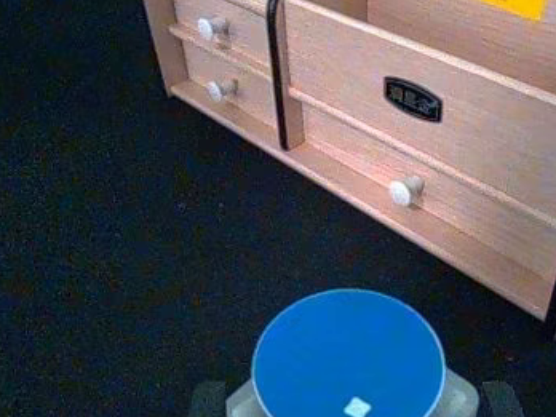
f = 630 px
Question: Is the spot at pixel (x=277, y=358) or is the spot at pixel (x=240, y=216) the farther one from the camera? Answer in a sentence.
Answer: As for the spot at pixel (x=277, y=358) and the spot at pixel (x=240, y=216), the farther away is the spot at pixel (x=240, y=216).

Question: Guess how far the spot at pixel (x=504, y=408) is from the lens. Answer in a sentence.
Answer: From where the picture was taken, the spot at pixel (x=504, y=408) is about 14.4cm away.

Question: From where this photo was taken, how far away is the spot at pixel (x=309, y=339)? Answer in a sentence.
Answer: From where the picture was taken, the spot at pixel (x=309, y=339) is about 17.8cm away.

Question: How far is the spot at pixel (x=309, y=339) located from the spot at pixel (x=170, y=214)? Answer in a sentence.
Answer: The spot at pixel (x=170, y=214) lies at a distance from the spot at pixel (x=309, y=339) of about 16.1cm.

